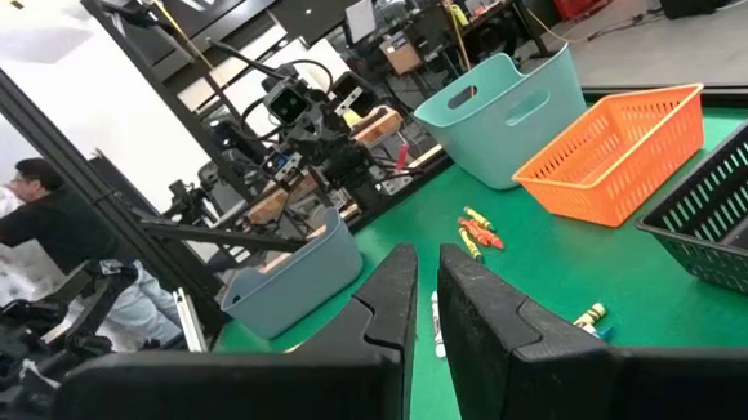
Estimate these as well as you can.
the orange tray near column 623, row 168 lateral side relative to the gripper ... right
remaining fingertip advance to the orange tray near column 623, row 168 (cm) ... 24
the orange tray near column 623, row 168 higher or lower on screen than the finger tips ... higher
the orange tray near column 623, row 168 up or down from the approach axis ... down
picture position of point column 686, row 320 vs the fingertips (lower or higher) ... lower
